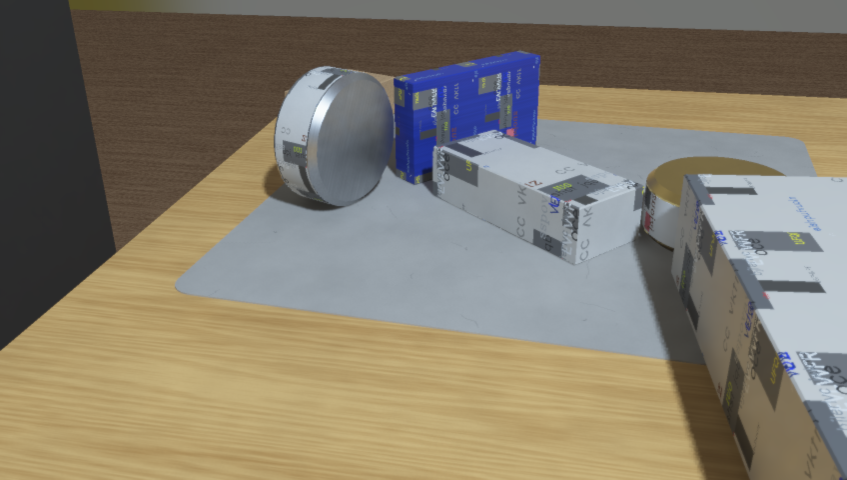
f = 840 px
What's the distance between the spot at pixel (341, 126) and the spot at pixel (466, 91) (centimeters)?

10.6

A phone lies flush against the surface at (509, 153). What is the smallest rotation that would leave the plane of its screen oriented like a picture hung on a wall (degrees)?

90

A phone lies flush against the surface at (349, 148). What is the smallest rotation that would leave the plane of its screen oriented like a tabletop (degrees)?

90

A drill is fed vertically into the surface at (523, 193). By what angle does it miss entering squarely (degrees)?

90

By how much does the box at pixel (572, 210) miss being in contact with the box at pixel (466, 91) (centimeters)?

2.2

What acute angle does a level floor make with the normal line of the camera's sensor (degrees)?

26

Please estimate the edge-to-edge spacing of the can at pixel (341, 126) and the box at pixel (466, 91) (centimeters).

0.6

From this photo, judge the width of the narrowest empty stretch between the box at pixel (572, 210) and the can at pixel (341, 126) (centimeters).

3.2

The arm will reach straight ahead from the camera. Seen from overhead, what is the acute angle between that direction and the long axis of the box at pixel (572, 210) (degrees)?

37

